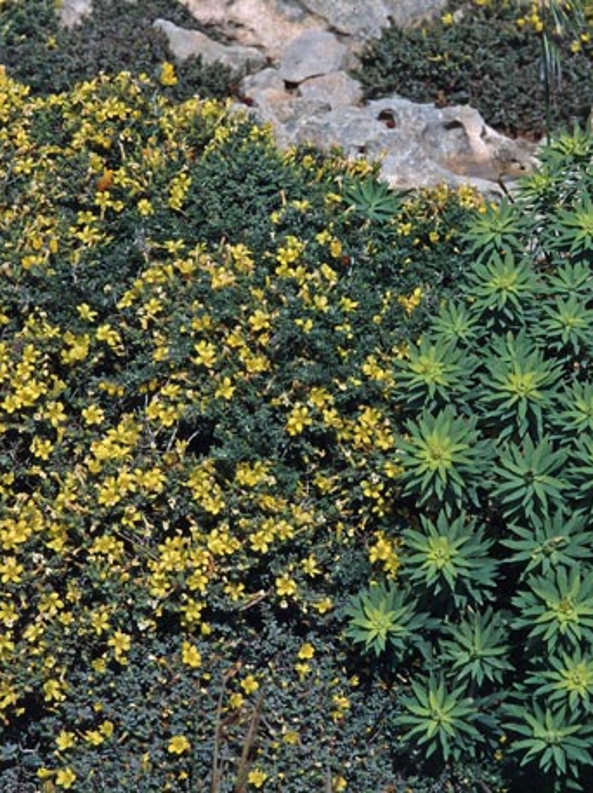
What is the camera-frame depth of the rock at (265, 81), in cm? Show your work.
Opposite edges: (240, 84), (283, 80)
True size across the view ~ 20.6 cm
Apparent size = sqrt((283 - 240)**2 + (84 - 80)**2) = 43 px
Focal length ~ 1430 px
Depth = focal length * true size / apparent size = 1430 * 20.6 / 43 = 685.1 cm
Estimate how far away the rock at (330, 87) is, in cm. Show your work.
Opposite edges: (298, 96), (361, 85)
True size across the view ~ 29.5 cm
Apparent size = sqrt((361 - 298)**2 + (96 - 85)**2) = 64 px
Depth = focal length * true size / apparent size = 1430 * 29.5 / 64 = 659.1 cm
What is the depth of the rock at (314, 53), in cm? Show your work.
Opposite edges: (276, 68), (347, 46)
True size across the view ~ 35.6 cm
Apparent size = sqrt((347 - 276)**2 + (68 - 46)**2) = 74 px
Depth = focal length * true size / apparent size = 1430 * 35.6 / 74 = 687.9 cm
